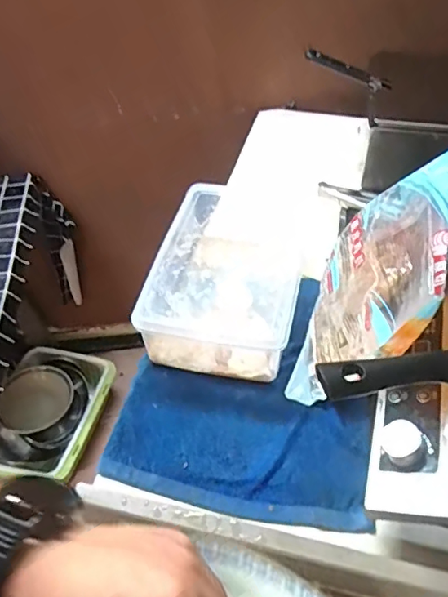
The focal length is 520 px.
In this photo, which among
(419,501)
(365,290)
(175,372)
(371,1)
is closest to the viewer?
(419,501)

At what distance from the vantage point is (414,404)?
1.801 feet

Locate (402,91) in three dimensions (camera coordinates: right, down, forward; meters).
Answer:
(0.308, -0.355, 0.871)

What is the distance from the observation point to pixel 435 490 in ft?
1.587

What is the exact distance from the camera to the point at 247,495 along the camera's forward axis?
579 millimetres

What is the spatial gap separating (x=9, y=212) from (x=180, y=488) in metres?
0.779

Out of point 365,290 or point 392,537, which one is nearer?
point 392,537

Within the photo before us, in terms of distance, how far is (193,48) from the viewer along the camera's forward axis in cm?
120.3

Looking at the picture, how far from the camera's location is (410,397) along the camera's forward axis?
0.559 m

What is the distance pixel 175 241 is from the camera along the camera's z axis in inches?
28.13

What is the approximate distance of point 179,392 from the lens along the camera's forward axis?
2.167 feet

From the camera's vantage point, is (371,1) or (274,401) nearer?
(274,401)

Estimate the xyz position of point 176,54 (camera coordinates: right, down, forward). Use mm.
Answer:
(-113, -581, 1219)

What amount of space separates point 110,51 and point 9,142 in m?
0.314

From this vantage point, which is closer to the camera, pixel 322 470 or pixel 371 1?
pixel 322 470

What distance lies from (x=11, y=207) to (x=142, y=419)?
2.324 ft

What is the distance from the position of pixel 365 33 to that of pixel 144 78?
0.545 metres

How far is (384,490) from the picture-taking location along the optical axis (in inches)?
19.87

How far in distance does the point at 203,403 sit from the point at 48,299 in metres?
0.979

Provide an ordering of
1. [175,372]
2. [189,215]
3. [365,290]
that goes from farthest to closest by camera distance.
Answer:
[189,215], [175,372], [365,290]

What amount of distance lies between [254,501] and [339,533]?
0.094m

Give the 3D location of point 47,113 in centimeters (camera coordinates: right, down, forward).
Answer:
(-41.3, -43.5, 121.9)

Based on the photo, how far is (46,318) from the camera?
5.136 ft
